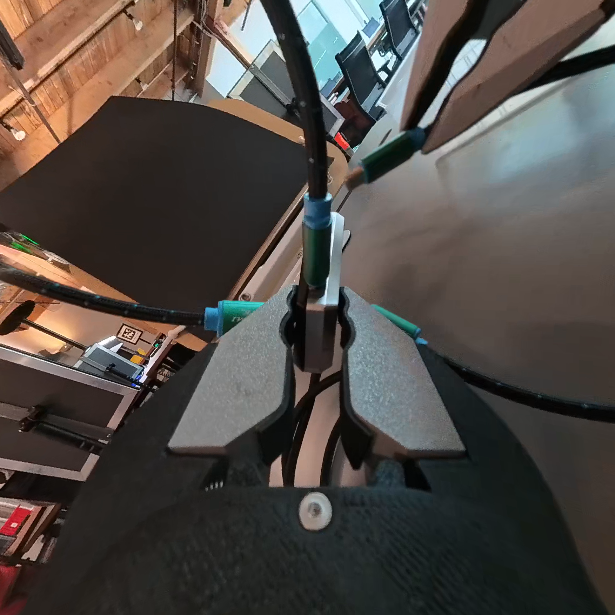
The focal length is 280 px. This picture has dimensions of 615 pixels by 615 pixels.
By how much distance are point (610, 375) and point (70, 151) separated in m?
0.677

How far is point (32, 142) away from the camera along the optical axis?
157.73 inches

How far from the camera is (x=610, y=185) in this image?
0.538 feet

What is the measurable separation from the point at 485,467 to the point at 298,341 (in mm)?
80

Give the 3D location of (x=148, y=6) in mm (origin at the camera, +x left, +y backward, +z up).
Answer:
(2279, -4303, 4340)

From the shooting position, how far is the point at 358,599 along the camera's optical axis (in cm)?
3.9

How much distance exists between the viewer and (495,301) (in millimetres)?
179

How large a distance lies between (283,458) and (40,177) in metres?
0.545

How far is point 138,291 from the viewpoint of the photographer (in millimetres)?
330

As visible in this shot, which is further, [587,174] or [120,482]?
[587,174]

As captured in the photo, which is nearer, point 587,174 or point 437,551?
point 437,551

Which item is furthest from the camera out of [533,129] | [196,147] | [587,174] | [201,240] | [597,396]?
[196,147]

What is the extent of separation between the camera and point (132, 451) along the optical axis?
6.4 centimetres

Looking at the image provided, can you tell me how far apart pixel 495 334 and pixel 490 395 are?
0.128 feet

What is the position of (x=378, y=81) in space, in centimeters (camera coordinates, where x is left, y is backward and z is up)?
(-64.8, -257.9, 203.1)

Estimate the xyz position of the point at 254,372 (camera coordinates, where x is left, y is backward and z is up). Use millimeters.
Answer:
(16, -84, -19)

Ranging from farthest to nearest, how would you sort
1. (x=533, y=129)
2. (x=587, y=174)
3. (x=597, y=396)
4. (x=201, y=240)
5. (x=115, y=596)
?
1. (x=201, y=240)
2. (x=533, y=129)
3. (x=587, y=174)
4. (x=597, y=396)
5. (x=115, y=596)

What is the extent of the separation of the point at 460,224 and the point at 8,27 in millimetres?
4800

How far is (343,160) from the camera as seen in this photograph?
0.402 m

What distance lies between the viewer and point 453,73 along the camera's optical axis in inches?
10.84

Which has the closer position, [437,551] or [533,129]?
[437,551]

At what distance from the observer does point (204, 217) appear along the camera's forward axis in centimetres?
36.2

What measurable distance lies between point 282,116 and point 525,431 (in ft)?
3.277
